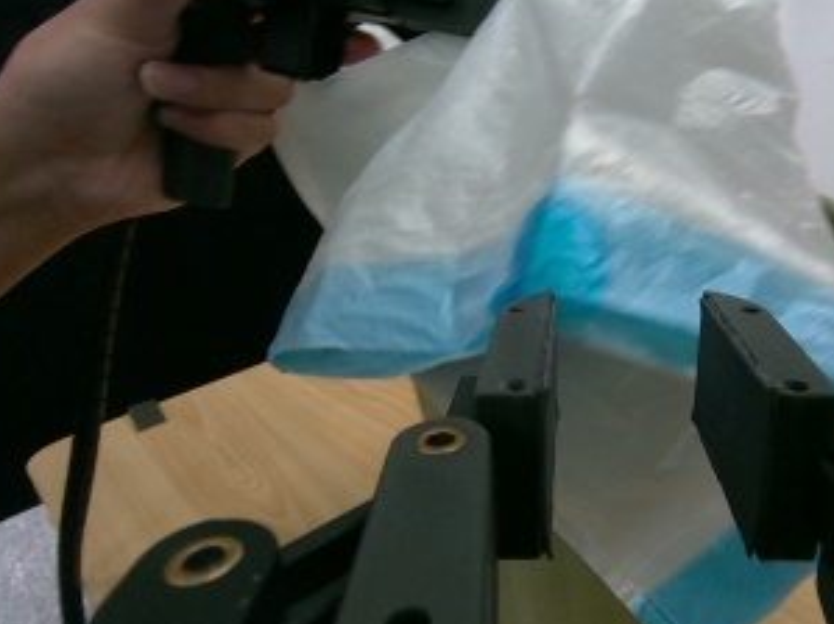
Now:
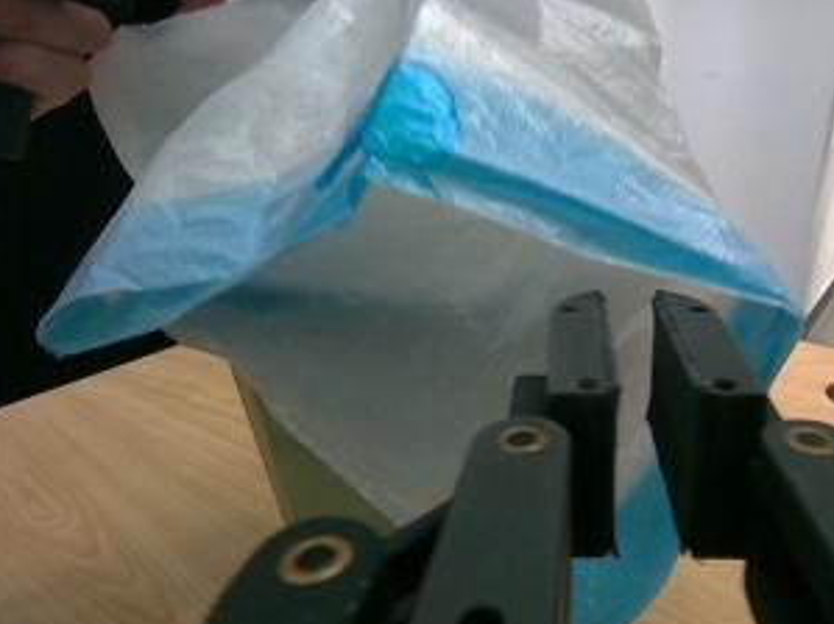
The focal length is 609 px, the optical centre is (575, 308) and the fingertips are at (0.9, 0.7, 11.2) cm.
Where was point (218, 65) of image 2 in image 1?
[383, 109]
